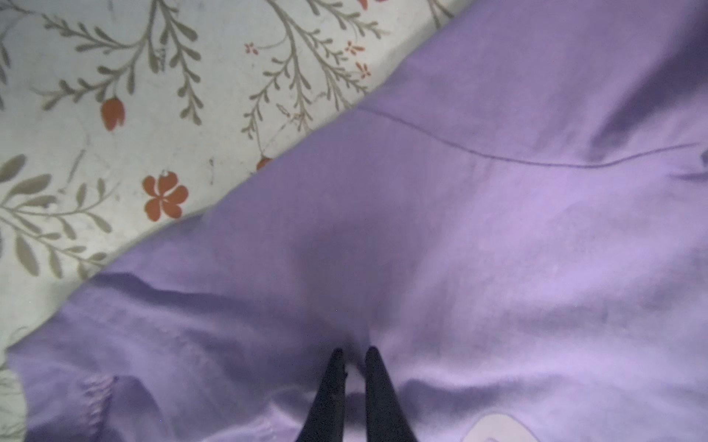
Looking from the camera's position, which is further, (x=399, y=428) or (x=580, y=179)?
(x=580, y=179)

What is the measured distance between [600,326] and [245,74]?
0.509 ft

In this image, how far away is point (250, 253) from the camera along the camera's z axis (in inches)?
3.57

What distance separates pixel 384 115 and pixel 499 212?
53 millimetres

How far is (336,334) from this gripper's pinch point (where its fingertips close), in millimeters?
11

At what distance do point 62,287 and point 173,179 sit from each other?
0.05 metres

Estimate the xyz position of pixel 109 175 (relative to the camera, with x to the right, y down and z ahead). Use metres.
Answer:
(-0.087, -0.015, 0.088)

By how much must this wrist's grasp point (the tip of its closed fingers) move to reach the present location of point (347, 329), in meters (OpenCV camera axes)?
(-0.002, -0.011, 0.003)

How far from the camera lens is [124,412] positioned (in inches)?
3.49

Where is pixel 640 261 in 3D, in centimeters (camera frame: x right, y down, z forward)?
(10.3, 1.4, 8.9)

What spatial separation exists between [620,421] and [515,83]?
12.7 centimetres

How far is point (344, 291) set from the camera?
3.79 inches

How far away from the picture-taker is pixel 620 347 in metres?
0.09

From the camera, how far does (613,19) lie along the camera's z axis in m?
0.08

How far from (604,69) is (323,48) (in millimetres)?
95

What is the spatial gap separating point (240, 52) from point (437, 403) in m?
0.14

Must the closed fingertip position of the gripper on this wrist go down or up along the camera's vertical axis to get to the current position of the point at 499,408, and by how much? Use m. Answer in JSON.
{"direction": "down", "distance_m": 0.018}

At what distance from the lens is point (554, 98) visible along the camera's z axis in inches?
3.29

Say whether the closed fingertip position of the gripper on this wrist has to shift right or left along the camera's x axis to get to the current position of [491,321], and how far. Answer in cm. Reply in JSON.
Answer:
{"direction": "right", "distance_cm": 5.2}

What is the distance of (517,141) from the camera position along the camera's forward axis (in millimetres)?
85

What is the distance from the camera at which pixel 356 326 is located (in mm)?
97

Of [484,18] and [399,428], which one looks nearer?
[399,428]

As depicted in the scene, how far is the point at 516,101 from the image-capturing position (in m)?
0.09

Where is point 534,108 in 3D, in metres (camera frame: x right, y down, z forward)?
(0.061, -0.036, 0.084)

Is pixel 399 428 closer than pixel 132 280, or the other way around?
pixel 399 428
